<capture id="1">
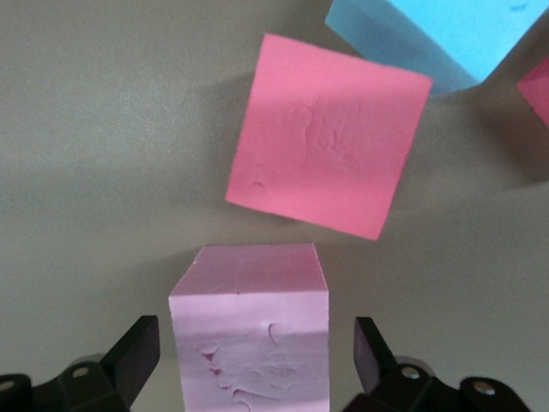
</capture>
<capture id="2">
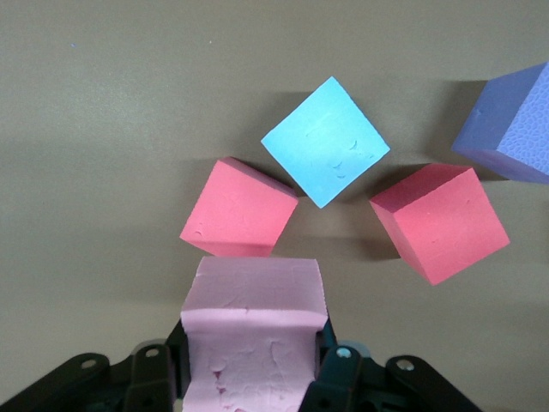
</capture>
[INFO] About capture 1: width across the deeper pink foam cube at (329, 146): 5.9 cm
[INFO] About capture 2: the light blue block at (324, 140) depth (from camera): 21.3 cm
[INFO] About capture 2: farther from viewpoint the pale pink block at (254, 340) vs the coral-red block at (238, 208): the coral-red block
